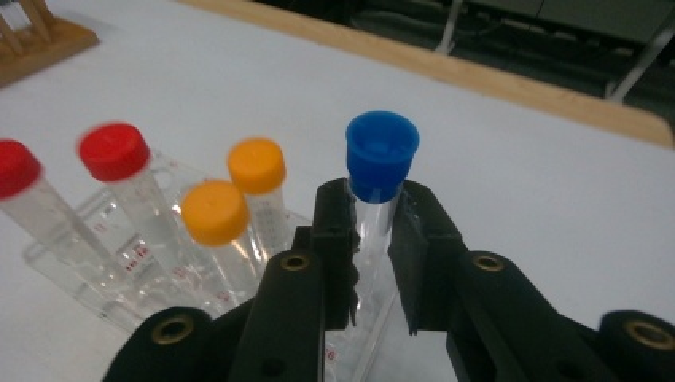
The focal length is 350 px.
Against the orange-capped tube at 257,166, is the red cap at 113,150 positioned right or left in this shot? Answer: left
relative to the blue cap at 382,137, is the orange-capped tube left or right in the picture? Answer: left
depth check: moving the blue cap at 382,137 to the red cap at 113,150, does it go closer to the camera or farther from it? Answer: farther
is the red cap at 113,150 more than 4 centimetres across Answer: nope
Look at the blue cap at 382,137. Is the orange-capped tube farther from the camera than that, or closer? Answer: farther
